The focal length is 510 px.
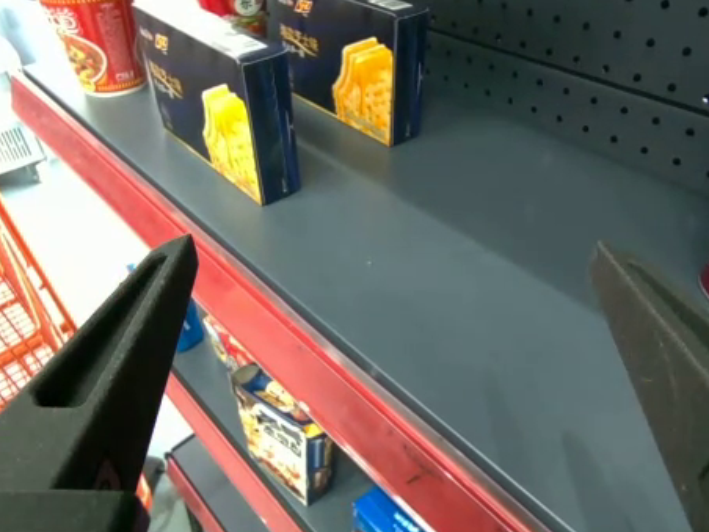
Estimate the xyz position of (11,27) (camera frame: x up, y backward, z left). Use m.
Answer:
(0.777, -1.663, 1.112)

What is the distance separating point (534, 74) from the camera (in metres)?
0.451

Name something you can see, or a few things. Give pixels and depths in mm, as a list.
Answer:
- noodle cup [93, 33]: 476 mm

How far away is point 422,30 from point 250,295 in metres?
0.253

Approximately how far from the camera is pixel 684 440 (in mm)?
88

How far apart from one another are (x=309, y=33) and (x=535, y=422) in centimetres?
38.4

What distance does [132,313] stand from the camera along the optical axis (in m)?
0.097

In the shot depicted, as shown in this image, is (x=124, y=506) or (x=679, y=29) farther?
(x=679, y=29)

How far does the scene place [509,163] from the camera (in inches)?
16.60

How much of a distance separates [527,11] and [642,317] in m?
0.414

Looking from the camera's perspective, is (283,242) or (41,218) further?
(41,218)

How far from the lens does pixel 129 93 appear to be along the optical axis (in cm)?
52.2

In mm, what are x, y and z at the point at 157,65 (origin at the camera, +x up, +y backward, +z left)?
(165, -420, 161)

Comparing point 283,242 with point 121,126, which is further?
point 121,126

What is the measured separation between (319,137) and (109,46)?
8.97 inches

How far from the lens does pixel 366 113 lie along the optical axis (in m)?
0.453

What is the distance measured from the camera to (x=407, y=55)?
41.0cm

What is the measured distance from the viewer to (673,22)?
36.5cm
